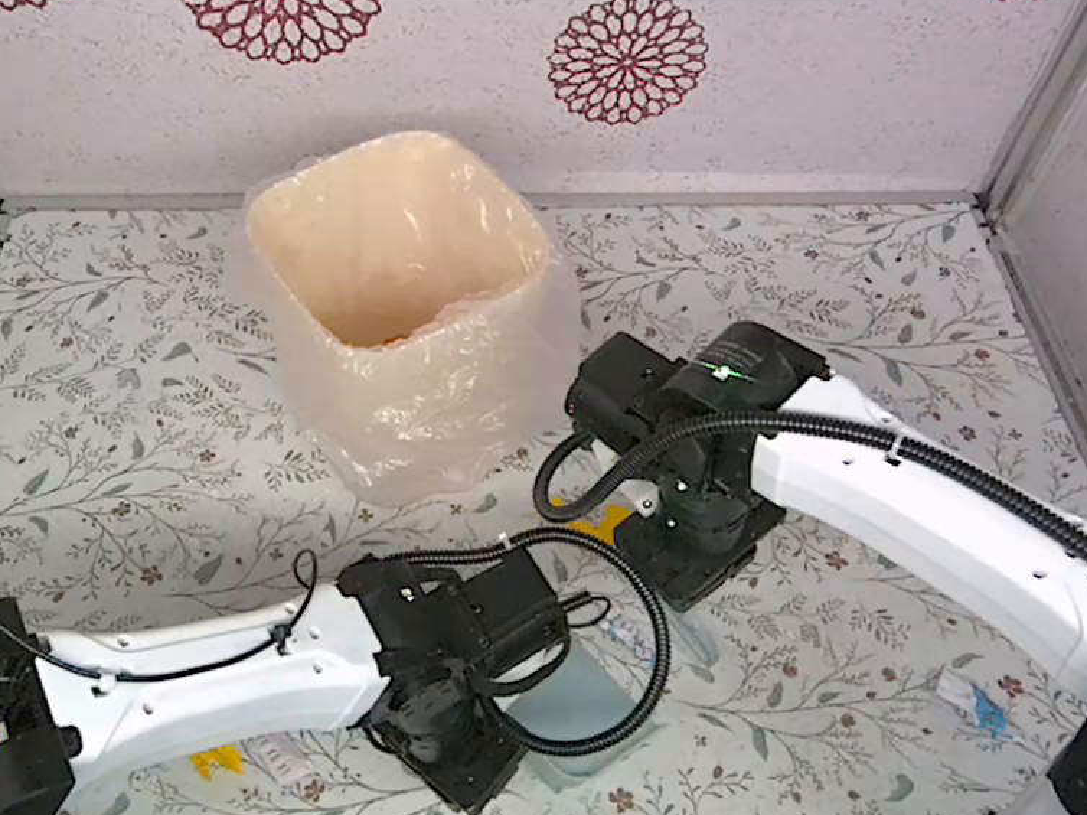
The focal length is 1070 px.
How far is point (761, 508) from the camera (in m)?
0.717
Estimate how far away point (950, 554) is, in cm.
49.3
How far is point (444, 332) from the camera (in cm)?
78.4
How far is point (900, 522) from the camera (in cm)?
50.7
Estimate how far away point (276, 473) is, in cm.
101.6
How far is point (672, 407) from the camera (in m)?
0.575
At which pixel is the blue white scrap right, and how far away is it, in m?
(965, 694), 0.869 m
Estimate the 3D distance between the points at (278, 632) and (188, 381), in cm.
58.8
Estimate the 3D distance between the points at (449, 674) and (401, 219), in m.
0.481
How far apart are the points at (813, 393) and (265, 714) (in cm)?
32.1
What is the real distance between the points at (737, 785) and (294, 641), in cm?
47.7
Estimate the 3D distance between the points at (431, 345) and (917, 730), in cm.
51.1
